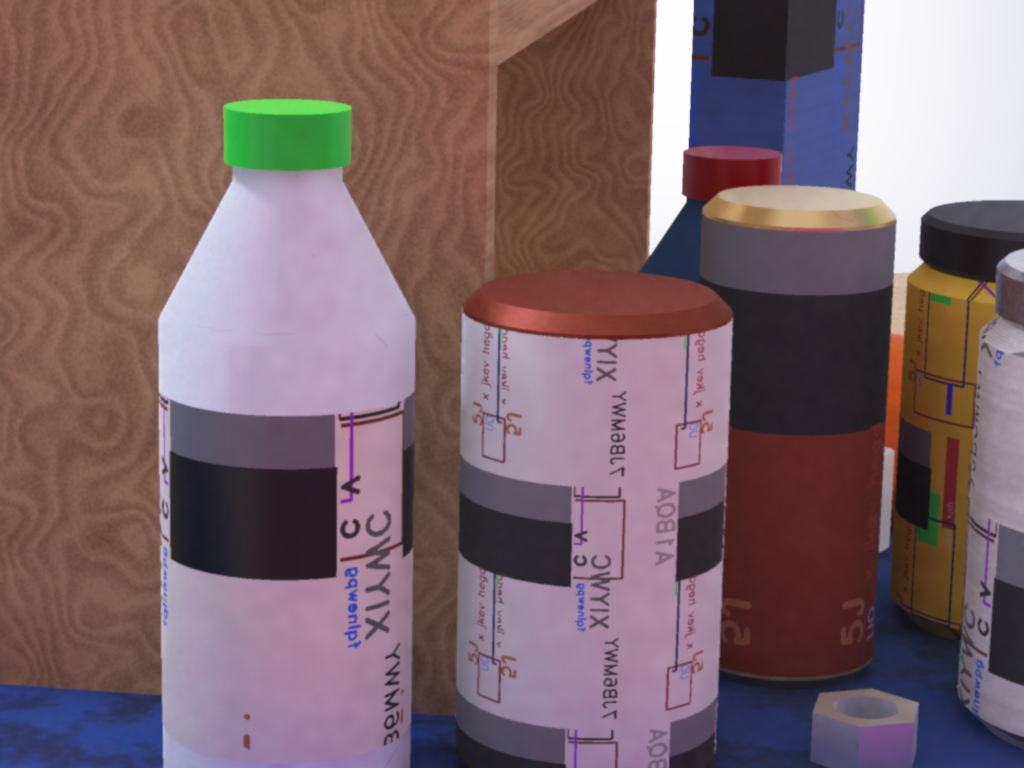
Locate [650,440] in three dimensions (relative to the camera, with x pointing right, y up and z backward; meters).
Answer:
(0.033, -0.013, -0.600)

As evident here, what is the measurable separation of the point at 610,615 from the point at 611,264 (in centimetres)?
52.4

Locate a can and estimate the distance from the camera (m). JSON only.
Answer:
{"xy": [591, 520], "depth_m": 0.602}

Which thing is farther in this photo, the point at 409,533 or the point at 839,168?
the point at 839,168

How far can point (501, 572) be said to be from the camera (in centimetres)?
61.3

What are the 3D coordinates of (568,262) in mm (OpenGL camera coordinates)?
(25, 53, -1122)

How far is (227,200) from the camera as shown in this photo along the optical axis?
0.599 m

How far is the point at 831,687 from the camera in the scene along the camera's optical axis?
709 mm

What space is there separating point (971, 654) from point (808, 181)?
0.306 meters

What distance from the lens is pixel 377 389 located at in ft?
1.951

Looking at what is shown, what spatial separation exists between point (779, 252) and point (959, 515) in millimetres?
111

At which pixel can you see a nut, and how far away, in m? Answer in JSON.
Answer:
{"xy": [864, 730], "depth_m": 0.641}

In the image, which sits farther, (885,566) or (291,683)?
(885,566)

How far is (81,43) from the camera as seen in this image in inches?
25.82

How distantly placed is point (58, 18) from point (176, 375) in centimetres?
11.6

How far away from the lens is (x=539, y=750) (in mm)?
617

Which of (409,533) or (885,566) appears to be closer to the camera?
(409,533)

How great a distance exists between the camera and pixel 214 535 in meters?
0.596

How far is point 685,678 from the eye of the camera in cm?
62.0
